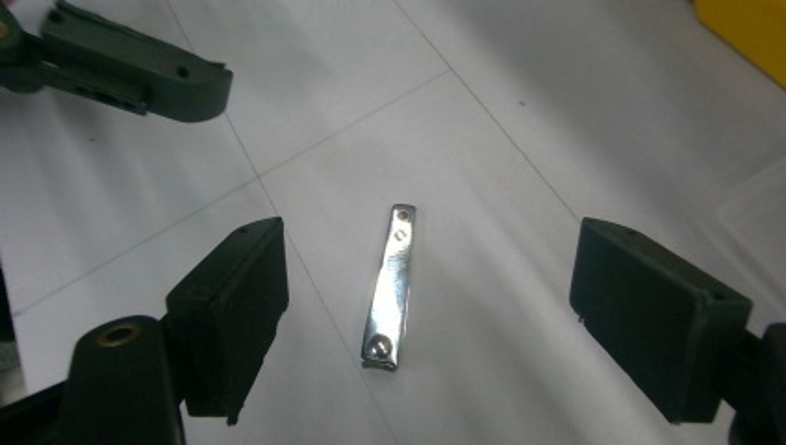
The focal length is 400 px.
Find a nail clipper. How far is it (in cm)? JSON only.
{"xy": [392, 286], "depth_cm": 13.4}
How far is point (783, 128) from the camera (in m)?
0.146
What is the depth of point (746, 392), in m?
0.063
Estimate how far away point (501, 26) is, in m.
0.175
